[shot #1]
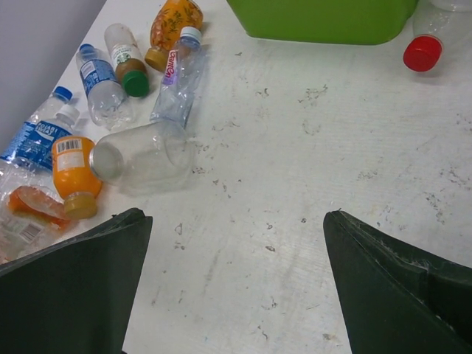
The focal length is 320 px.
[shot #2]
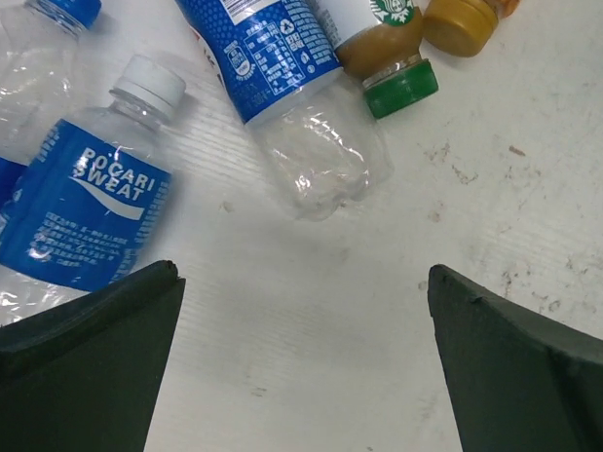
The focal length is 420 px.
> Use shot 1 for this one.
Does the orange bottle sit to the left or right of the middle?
left
